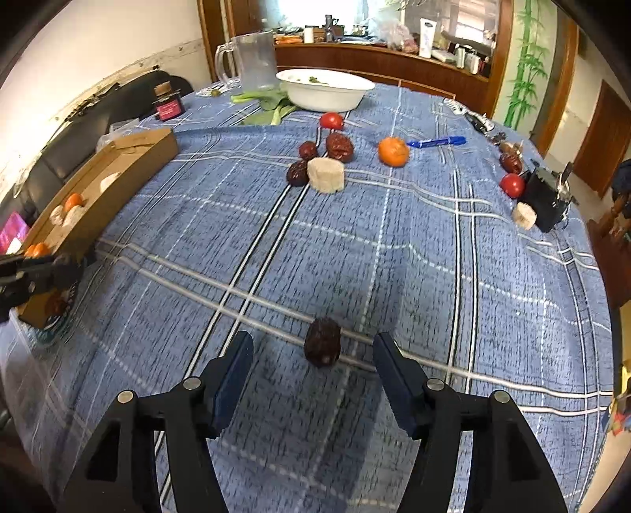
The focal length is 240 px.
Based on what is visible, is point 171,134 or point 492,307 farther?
point 171,134

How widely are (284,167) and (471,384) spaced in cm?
24.0

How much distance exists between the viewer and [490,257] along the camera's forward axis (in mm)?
159

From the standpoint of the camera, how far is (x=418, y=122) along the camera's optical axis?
0.966 feet

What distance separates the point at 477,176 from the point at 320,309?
24.4 cm

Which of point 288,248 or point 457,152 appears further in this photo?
point 457,152

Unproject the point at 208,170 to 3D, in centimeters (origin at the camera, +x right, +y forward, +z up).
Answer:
(-11.3, 23.3, 11.2)

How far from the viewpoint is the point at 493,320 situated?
131mm

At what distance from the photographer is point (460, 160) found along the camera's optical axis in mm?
238

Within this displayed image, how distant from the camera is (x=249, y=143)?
261 mm

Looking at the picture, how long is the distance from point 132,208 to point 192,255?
13.3 centimetres

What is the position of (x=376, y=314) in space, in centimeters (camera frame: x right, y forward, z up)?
(3.9, 14.0, -2.5)

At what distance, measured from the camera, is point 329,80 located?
323mm

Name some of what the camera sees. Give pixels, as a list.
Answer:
- shallow brown cardboard tray [118,174]
- black box [546,199]

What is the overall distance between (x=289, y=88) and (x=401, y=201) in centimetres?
25.4

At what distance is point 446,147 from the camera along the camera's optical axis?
10.08 inches

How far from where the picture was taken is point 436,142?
0.841ft

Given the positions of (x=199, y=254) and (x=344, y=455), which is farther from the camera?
(x=199, y=254)
